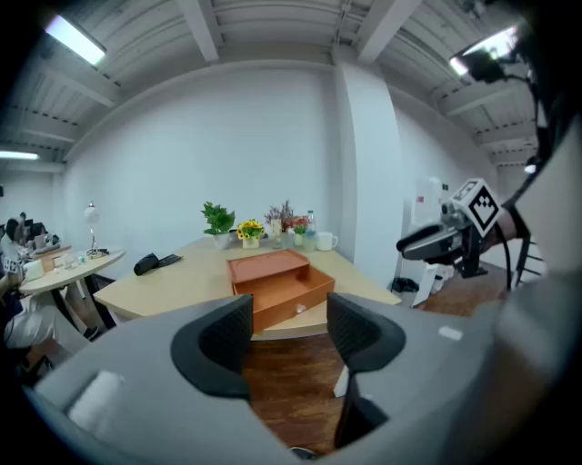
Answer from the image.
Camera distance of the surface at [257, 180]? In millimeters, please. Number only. 1129
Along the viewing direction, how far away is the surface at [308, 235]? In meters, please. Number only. 0.712
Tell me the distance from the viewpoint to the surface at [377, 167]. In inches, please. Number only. 39.8
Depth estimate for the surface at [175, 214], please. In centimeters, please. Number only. 105.2
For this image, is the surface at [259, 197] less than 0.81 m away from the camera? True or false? false
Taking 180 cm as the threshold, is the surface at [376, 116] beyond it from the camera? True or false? false
